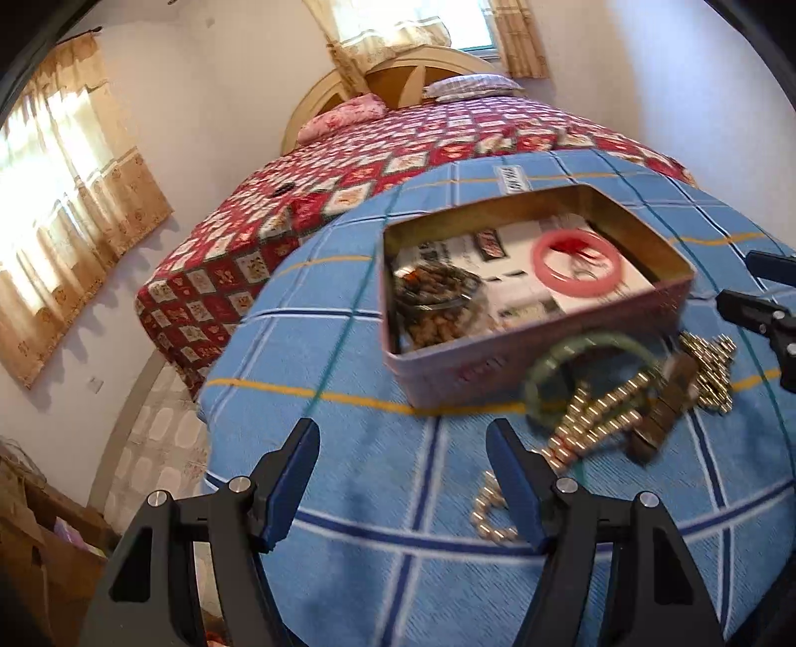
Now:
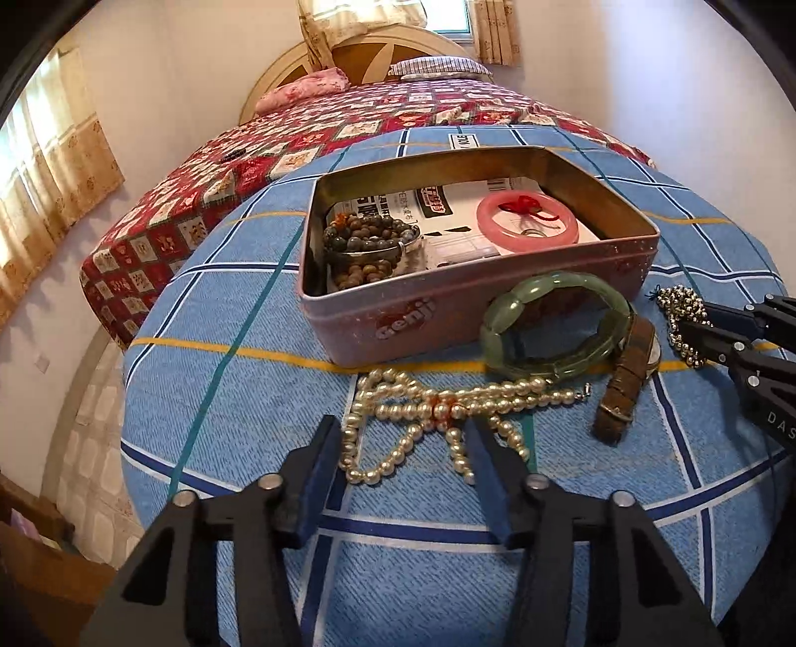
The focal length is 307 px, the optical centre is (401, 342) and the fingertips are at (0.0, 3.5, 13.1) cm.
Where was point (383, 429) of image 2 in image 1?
[459, 464]
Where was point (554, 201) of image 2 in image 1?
[600, 238]
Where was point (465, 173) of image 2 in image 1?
[517, 214]
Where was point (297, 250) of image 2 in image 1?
[368, 298]
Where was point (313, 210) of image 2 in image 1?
[381, 261]
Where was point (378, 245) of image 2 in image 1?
[446, 298]
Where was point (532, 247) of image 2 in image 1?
[582, 290]
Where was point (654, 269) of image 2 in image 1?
[693, 298]
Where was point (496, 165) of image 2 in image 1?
[545, 206]
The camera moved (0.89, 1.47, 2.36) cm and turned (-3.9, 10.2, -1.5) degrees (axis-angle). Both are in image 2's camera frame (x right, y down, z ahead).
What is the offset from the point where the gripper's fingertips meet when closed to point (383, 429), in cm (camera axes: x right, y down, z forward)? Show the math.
Match in image 1: (459, 464)
Lens distortion: too large to triangulate
Estimated depth ≈ 12.9 cm
Right of the camera = (x - centre x) × depth / focal length = (383 - 401) × 12.9 / 307 = -0.8 cm
Down from the camera = (y - centre y) × depth / focal length = (429 - 342) × 12.9 / 307 = 3.7 cm
Offset = (right, down, depth) - fingertips = (-0.8, 3.7, 12.9) - (0.0, 3.5, 13.1) = (-0.8, 0.2, -0.2) cm
Between the fingers? yes
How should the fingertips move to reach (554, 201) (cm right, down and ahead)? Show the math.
Match in image 1: (600, 238)
Lens distortion: too large to triangulate
Estimated depth ≈ 21.1 cm
Right of the camera ≈ 12.7 cm
Down from the camera ≈ -11.7 cm
Offset = (right, down, depth) - fingertips = (12.7, -11.7, 21.1) - (0.0, 3.5, 13.1) = (12.7, -15.2, 8.0) cm
Between the fingers? no
